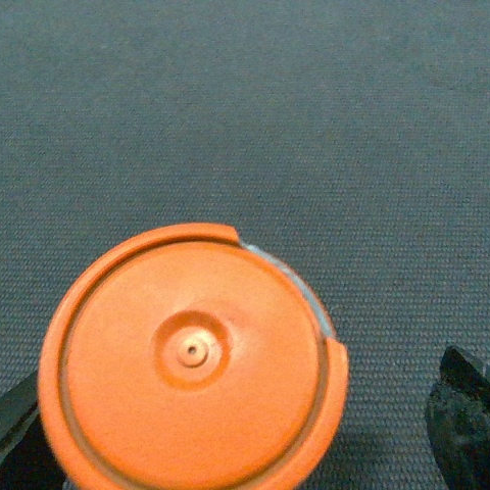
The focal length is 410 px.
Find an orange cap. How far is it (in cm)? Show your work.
Location: (194, 361)
Endpoints: (41, 356), (346, 356)
Size in pixels = 346 - 41 = 305 px
True size ≈ 5.0 cm
Depth = focal length * true size / size in pixels = 410 * 5.0 / 305 = 6.7 cm
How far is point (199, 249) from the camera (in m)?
0.073
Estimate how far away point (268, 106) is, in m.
0.212
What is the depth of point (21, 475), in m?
0.067
